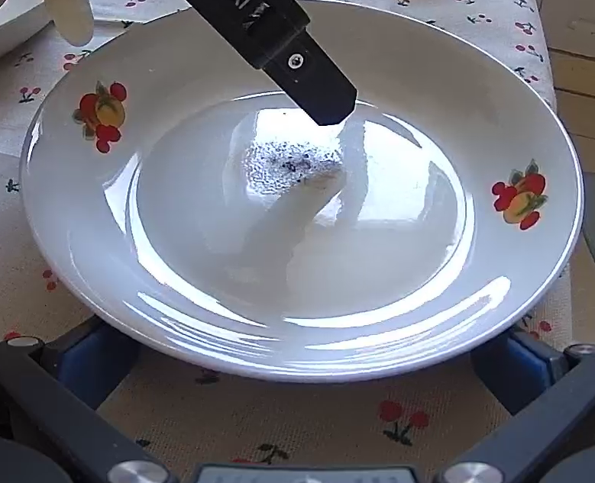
Please determine how far apart the spot at 264,270 and the spot at 192,255 are. Answer in millimetres. No need to be exact.
Answer: ~21mm
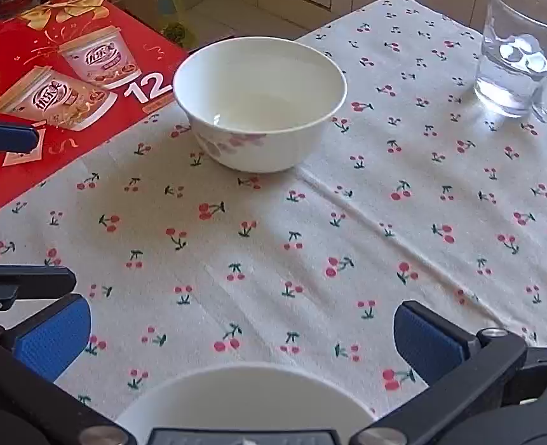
Please determine how far apart the mug at 524,58 and the single bowl at 260,103 are. Answer in millimetres. No need to be exact.
Answer: ~213mm
